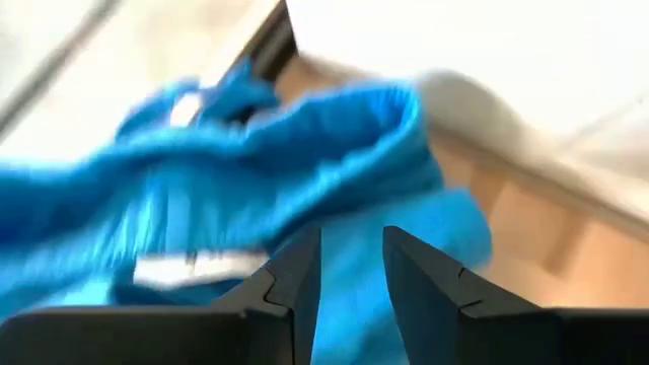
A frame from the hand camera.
Of the point at (122, 346) and the point at (485, 268), which sits deeper in the scene? point at (485, 268)
Of the point at (197, 238) and the point at (391, 244), which sits deeper in the scene? point at (197, 238)
Is the separation between the blue cloth near (254, 161) and the camera under 40 cm? Yep
what is distance of the point at (291, 99) to the camera
Use cm. Number only. 18.1
I want to know how far the point at (506, 113) is from the camera. Use cm. Number only. 16.2
In this photo, does the point at (565, 203) lie less than 6 cm from the point the shot was taken from? Nope
Let me check the distance from the point at (506, 113) to the blue cloth near (254, 161). Use cm. Number only. 12.8
